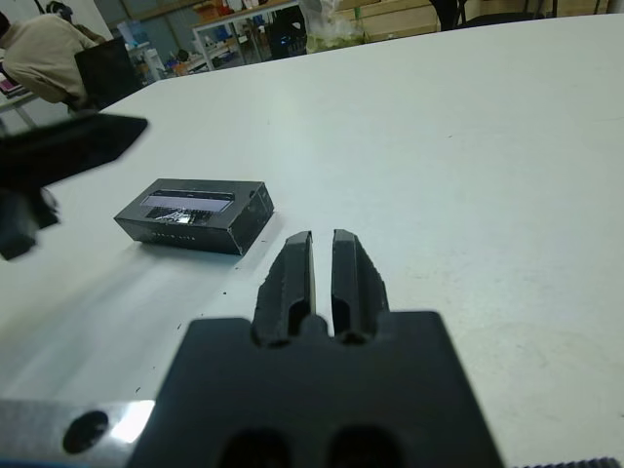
The longest measurement of the box at 200,214 is around 4.9in.
